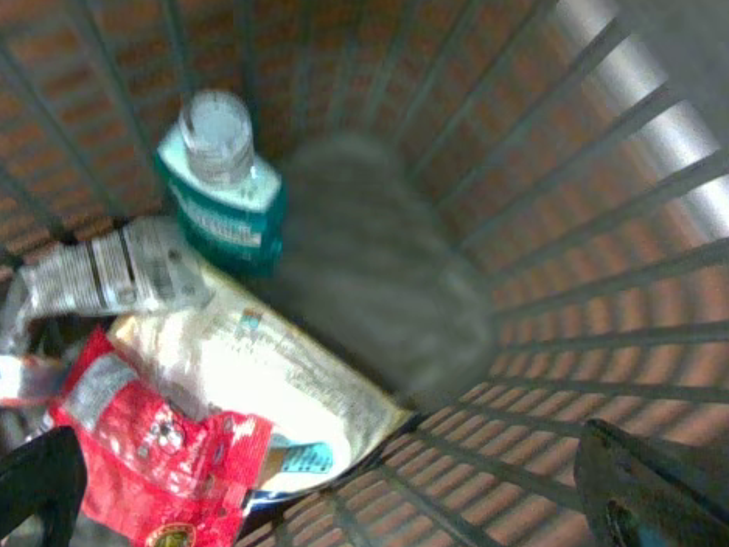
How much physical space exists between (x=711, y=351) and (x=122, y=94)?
11.68 inches

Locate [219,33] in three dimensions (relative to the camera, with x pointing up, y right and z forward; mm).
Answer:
(121, -73, 248)

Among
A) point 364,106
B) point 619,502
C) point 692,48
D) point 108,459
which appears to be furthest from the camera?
point 364,106

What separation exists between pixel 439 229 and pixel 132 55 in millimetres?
251

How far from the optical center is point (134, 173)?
30.9 cm

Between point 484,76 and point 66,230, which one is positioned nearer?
point 484,76

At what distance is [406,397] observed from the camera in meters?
0.376

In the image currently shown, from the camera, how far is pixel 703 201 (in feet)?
0.729

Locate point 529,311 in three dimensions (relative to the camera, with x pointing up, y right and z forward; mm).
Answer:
(-26, 113, 354)

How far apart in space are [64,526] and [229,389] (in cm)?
23.1

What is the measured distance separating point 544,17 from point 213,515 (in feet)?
1.026

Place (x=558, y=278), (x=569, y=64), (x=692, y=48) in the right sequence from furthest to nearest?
1. (x=558, y=278)
2. (x=569, y=64)
3. (x=692, y=48)

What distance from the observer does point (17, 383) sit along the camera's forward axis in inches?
10.40

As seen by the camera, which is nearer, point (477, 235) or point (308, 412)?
point (308, 412)

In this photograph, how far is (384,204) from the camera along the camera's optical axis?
407 millimetres

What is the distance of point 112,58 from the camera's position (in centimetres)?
22.4

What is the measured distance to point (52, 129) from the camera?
0.786ft

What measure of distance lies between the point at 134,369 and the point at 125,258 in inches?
2.89

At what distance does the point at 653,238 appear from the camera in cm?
25.1

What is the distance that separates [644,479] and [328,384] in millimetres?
253

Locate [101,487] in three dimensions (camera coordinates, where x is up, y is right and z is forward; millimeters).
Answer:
(-120, -147, 272)

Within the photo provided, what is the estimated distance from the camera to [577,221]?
11.27 inches

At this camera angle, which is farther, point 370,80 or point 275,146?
point 275,146
